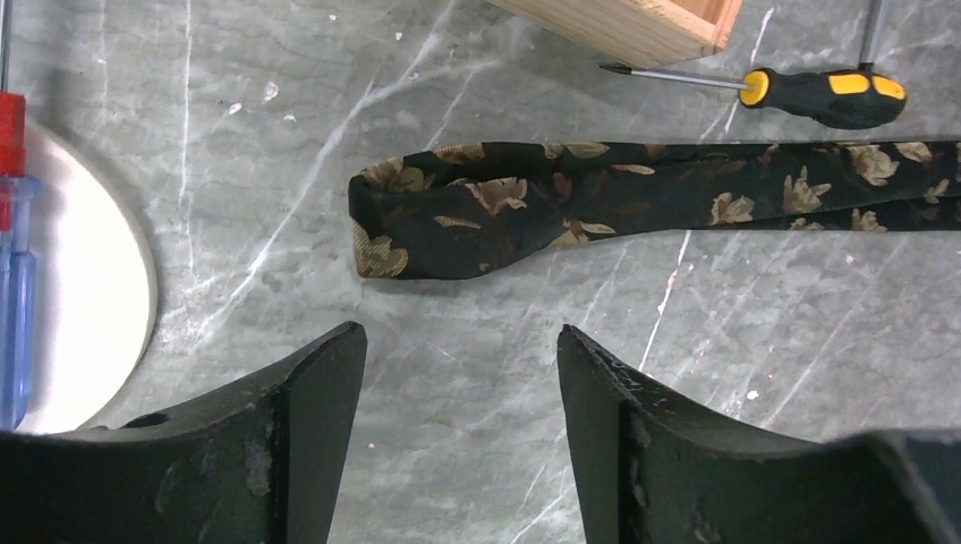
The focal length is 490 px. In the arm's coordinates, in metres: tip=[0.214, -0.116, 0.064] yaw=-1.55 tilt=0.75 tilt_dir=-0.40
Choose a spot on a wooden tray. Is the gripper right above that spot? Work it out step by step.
Wooden tray: pixel (652, 33)
Where the gripper would land: (416, 289)
Offset right in the picture ≈ 0.073 m
Offset up in the picture ≈ 0.094 m
Picture right, in the arm's axes = (cos(yaw), sin(yaw)) = (cos(-1.55), sin(-1.55)) = (0.021, -1.000)
Picture up, in the arm's axes = (-sin(yaw), cos(yaw)) = (1.000, 0.021)
Move = offset right × picture right + offset up × picture up = 0.073 × (0.021, -1.000) + 0.094 × (1.000, 0.021) = (0.096, -0.071) m
Goal = tip + move = (0.214, -0.116) + (0.096, -0.071) = (0.310, -0.187) m
Distance to move = √(0.096² + (-0.071)²) = 0.119 m
Lined up (within 0.02 m)? 0.119 ≥ 0.02, so no
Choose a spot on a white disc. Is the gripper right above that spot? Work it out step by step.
White disc: pixel (91, 248)
Where the gripper would land: (416, 289)
Offset right in the picture ≈ -0.108 m
Offset up in the picture ≈ 0.023 m
Picture right, in the arm's axes = (cos(yaw), sin(yaw)) = (cos(-1.55), sin(-1.55)) = (0.021, -1.000)
Picture up, in the arm's axes = (-sin(yaw), cos(yaw)) = (1.000, 0.021)
Move = offset right × picture right + offset up × picture up = -0.108 × (0.021, -1.000) + 0.023 × (1.000, 0.021) = (0.021, 0.108) m
Goal = tip + move = (0.214, -0.116) + (0.021, 0.108) = (0.235, -0.008) m
Distance to move = √(0.021² + 0.108²) = 0.110 m
Lined up (within 0.02 m)? 0.110 ≥ 0.02, so no
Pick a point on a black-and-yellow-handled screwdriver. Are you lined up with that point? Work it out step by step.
Black-and-yellow-handled screwdriver: pixel (852, 99)
Where the gripper would land: (416, 289)
Offset right in the picture ≈ 0.194 m
Offset up in the picture ≈ 0.080 m
Picture right, in the arm's axes = (cos(yaw), sin(yaw)) = (cos(-1.55), sin(-1.55)) = (0.021, -1.000)
Picture up, in the arm's axes = (-sin(yaw), cos(yaw)) = (1.000, 0.021)
Move = offset right × picture right + offset up × picture up = 0.194 × (0.021, -1.000) + 0.080 × (1.000, 0.021) = (0.084, -0.192) m
Goal = tip + move = (0.214, -0.116) + (0.084, -0.192) = (0.298, -0.308) m
Distance to move = √(0.084² + (-0.192)²) = 0.210 m
Lined up (within 0.02 m)? 0.210 ≥ 0.02, so no
